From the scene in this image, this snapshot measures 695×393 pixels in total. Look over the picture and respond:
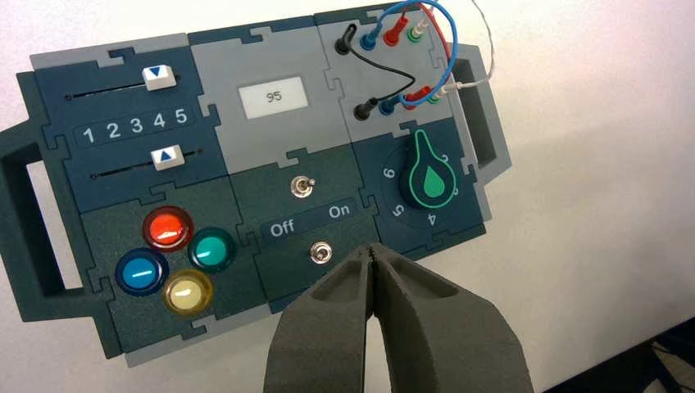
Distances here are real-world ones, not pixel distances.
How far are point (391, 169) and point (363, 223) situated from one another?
51 millimetres

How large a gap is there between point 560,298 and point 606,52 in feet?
1.128

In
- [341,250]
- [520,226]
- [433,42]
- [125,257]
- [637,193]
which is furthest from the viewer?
[637,193]

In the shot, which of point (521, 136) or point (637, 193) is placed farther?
point (637, 193)

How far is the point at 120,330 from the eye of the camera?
23.7cm

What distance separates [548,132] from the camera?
45.3cm

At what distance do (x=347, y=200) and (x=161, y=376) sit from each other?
235mm

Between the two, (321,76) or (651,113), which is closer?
(321,76)

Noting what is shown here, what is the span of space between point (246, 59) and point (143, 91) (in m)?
0.077

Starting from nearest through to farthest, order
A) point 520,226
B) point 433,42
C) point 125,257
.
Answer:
1. point 125,257
2. point 433,42
3. point 520,226

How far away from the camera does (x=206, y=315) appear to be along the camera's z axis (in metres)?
0.253

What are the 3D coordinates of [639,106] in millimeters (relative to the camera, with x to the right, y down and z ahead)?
(417, -131, 500)

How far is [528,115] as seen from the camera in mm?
446

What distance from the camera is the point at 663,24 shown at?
520 millimetres

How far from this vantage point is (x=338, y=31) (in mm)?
294

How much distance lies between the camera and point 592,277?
1.516 feet

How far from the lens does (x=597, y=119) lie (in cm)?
47.7

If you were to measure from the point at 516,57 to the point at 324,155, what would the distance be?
12.46 inches

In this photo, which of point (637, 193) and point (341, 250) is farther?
point (637, 193)

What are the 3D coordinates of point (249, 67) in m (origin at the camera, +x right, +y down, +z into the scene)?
(-0.074, -0.100, 0.272)

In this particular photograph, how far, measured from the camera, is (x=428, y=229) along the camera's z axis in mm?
305

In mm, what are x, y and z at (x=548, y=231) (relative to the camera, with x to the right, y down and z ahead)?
(255, 43, 446)

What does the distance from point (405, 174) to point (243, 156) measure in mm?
128
